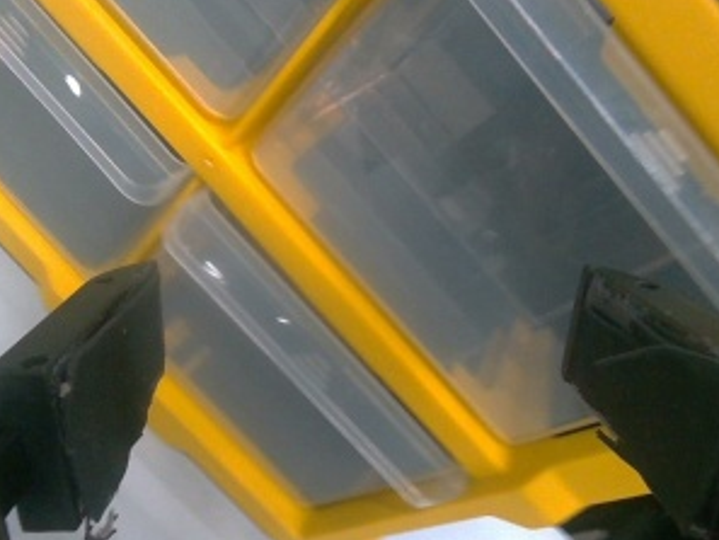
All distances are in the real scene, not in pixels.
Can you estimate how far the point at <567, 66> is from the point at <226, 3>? approx 3.1 inches
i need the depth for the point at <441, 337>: Approximately 5.8 inches.
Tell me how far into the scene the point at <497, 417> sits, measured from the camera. 6.0 inches, roughly.
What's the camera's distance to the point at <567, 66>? Depth: 3.7 inches.
